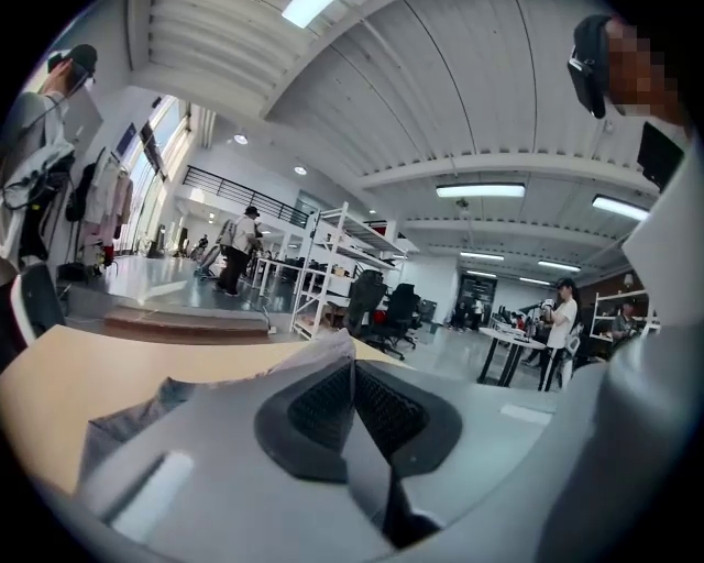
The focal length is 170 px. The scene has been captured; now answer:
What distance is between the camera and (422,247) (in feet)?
16.145

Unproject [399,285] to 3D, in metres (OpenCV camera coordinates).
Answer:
(0.817, 0.107, 2.657)

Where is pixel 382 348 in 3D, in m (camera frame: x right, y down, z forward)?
(0.481, 1.035, 2.346)

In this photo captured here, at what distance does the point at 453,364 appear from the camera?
240.0 cm

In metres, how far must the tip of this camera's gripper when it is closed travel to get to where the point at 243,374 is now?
0.339

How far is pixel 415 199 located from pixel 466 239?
2175 mm

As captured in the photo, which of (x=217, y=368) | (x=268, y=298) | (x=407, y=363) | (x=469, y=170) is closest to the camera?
(x=217, y=368)

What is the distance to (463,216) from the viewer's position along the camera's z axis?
3.019 m

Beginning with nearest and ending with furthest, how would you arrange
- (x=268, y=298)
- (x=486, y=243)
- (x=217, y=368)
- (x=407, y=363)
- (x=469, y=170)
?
(x=217, y=368) → (x=469, y=170) → (x=407, y=363) → (x=268, y=298) → (x=486, y=243)

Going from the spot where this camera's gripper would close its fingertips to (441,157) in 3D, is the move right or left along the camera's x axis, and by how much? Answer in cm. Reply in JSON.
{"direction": "right", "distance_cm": 124.9}

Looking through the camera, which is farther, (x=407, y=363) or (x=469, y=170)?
(x=407, y=363)

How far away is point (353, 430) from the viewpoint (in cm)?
21.7

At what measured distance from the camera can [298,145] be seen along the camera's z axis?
194.4 centimetres

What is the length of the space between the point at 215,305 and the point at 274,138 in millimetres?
2418

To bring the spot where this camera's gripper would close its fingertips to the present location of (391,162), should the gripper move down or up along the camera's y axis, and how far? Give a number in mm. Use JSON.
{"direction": "up", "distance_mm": 1872}

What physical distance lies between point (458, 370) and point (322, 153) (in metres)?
4.040

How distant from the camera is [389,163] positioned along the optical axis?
7.427 ft

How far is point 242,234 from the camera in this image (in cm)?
231.1

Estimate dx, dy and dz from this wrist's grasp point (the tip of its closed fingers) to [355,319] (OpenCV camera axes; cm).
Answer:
(6.0, 41.7, 177.5)

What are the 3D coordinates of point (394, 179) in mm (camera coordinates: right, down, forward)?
(703, -1574, 2362)

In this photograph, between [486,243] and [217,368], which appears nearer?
[217,368]

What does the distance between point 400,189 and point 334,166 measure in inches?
50.79

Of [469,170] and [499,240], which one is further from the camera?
[499,240]

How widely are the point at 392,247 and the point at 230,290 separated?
3160 mm

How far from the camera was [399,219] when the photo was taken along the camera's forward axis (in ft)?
12.882

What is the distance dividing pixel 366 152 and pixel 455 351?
4175 mm

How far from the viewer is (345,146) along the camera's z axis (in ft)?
6.904
